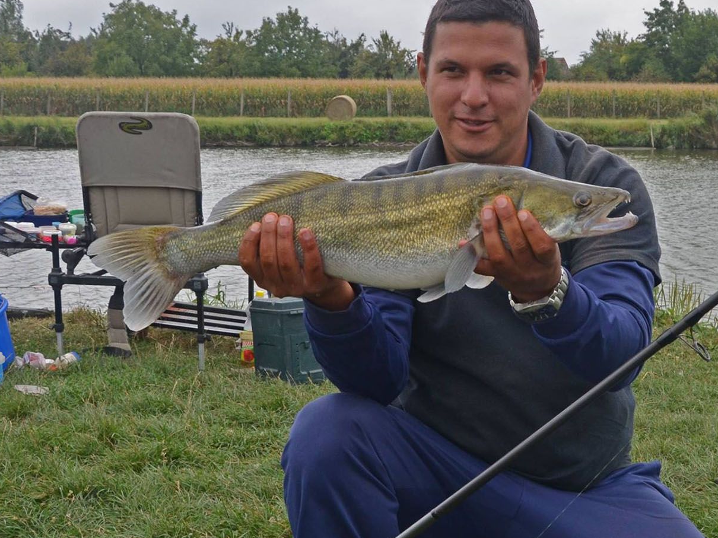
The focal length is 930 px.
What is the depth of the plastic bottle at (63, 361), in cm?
585.2
